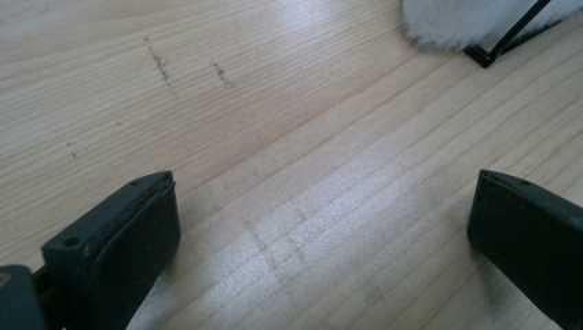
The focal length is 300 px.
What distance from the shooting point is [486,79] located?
126 millimetres

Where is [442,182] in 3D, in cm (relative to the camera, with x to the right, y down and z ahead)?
(5.3, 0.6, 10.6)

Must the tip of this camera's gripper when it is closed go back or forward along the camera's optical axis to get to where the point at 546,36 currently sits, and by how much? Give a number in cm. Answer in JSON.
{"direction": "forward", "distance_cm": 2.3}

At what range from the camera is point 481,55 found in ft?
0.416

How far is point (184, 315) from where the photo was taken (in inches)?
3.50

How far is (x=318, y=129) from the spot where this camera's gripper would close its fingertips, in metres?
0.021

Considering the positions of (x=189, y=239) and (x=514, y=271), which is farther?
(x=189, y=239)

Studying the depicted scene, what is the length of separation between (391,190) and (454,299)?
38 millimetres

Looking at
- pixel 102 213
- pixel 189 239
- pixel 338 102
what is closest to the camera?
pixel 102 213

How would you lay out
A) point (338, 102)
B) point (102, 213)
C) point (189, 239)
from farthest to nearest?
point (338, 102) → point (189, 239) → point (102, 213)

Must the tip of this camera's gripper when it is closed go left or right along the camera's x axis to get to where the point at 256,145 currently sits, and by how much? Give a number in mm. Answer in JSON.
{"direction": "left", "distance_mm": 23}

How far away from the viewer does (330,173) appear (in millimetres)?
108

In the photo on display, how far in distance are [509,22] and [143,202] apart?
0.152 meters

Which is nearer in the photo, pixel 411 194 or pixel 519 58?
pixel 411 194

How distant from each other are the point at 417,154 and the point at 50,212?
13.3 centimetres

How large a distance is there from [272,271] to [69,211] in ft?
0.245

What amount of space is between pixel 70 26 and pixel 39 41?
0.050 ft

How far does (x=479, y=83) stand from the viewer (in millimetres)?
125

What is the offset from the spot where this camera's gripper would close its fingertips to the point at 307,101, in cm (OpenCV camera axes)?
(-0.3, -3.4, 0.9)

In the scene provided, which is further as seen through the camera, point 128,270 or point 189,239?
point 189,239

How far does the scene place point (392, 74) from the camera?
0.127m

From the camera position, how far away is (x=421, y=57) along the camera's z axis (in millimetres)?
132

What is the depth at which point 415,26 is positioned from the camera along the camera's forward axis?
135 millimetres

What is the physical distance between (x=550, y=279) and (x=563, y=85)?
0.101 m

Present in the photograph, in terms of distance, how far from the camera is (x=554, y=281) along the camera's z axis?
0.063 metres

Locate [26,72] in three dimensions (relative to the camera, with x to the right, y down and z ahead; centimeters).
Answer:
(-11.7, -4.1, 13.1)

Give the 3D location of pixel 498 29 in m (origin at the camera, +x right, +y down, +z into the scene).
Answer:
(0.087, -0.057, 0.124)
